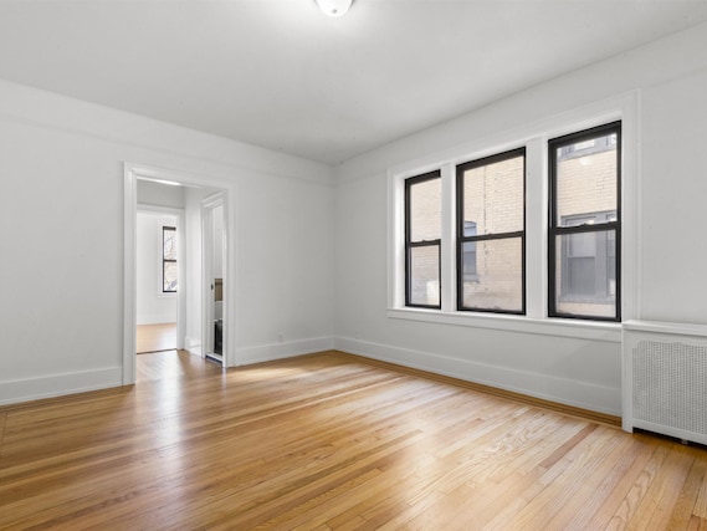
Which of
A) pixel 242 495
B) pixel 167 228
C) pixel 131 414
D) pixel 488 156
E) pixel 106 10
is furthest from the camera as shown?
pixel 167 228

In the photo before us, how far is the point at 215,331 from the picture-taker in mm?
5568

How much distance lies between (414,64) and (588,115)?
5.00 feet

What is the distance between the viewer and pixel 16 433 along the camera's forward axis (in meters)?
2.78

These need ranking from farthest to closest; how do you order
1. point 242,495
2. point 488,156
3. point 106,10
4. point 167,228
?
point 167,228 → point 488,156 → point 106,10 → point 242,495

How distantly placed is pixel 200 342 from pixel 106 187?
2.54m

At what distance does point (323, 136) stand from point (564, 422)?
153 inches

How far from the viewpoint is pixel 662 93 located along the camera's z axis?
2.81m

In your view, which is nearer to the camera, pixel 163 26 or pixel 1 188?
pixel 163 26

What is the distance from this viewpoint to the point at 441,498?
1943 millimetres

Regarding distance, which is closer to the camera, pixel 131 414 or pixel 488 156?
pixel 131 414

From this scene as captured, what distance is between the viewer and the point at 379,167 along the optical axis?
5182 mm

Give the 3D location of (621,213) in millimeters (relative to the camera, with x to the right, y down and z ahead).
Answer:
(2142, -417, 3027)

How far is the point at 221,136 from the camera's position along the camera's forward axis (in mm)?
4726

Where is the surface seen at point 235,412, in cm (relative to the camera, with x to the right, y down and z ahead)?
(-99, 123, 320)

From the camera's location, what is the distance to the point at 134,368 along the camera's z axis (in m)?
4.04

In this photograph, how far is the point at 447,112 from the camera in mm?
4058

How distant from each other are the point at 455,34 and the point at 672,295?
2.46m

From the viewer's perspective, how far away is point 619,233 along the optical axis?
3126 millimetres

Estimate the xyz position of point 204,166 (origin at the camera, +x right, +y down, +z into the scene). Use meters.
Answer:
(-1.80, -1.20, 4.61)

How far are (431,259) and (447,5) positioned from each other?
283 cm

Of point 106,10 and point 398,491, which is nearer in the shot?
point 398,491

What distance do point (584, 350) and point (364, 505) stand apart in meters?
2.34
